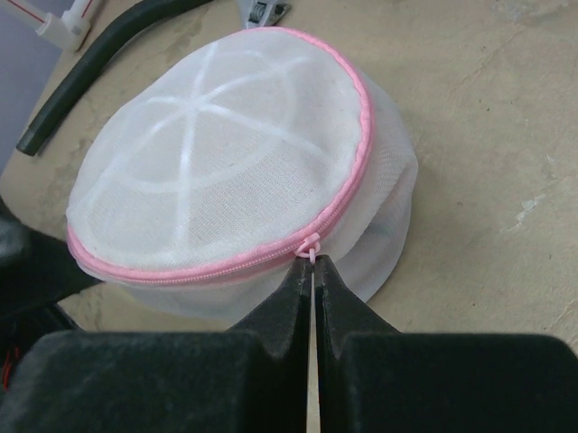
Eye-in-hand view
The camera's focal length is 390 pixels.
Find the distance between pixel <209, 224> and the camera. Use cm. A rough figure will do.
15 centimeters

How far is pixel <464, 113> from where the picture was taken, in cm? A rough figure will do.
24 centimeters

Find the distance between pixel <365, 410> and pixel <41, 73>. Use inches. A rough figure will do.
30 inches

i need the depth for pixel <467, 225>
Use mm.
219 millimeters

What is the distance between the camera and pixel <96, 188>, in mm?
177 millimeters

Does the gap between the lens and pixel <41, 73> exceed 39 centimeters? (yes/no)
yes

